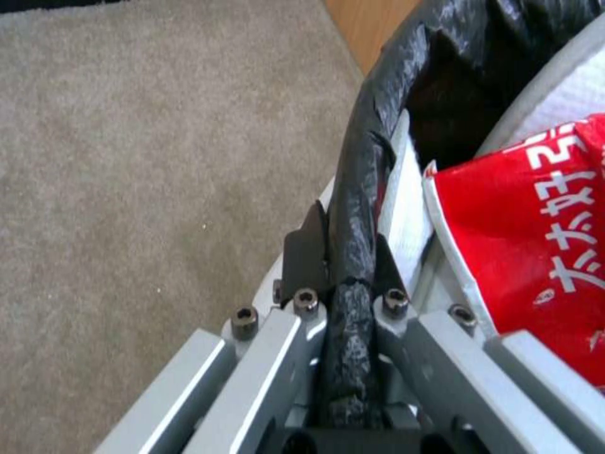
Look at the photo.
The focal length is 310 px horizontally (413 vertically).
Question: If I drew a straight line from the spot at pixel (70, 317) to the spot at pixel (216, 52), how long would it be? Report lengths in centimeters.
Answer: Roughly 43.4 cm.

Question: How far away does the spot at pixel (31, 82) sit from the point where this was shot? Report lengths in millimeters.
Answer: Depth: 491 mm.

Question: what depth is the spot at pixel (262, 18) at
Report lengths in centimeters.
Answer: Estimated at 68.7 cm.

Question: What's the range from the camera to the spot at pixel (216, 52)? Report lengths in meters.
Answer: That's 0.618 m.

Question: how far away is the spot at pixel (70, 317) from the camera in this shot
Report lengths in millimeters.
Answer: I'd estimate 398 mm.

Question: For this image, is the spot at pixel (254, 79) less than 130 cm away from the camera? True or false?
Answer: True

